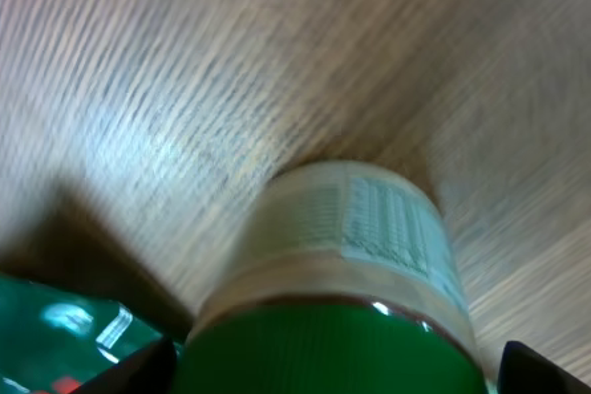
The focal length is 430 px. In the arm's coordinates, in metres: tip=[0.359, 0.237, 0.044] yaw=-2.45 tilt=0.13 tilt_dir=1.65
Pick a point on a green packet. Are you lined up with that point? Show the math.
Green packet: at (17, 338)
Spot straight below the gripper: (350, 223)
Offset right in the image ~ -0.123 m
Offset up in the image ~ -0.046 m
Image right, in the arm's axes = (cos(yaw), sin(yaw)) = (cos(-2.45), sin(-2.45)) = (-0.770, -0.638)
Image up, in the arm's axes = (-sin(yaw), cos(yaw)) = (0.638, -0.770)
Move = offset right * image right + offset up * image up = -0.123 * (-0.770, -0.638) + (-0.046) * (0.638, -0.770) = (0.065, 0.114) m
Goal = tip + move = (0.359, 0.237) + (0.065, 0.114) = (0.424, 0.351) m
Distance to move = sqrt(0.065**2 + 0.114**2) = 0.131 m
Lined up (within 0.02 m)? 0.131 >= 0.02, so no
